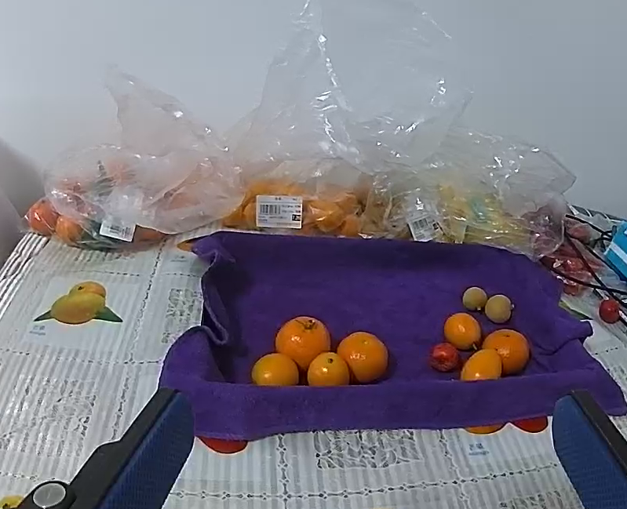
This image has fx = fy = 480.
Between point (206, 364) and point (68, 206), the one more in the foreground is point (206, 364).
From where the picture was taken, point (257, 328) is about 422 mm away.
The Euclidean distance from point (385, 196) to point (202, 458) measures 334 mm.
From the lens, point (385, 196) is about 521 mm away.
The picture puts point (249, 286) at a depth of 469 mm.
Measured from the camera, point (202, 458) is 307 mm away.
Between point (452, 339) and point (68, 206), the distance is 408 mm.
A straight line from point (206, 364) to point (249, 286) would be 143 mm long.
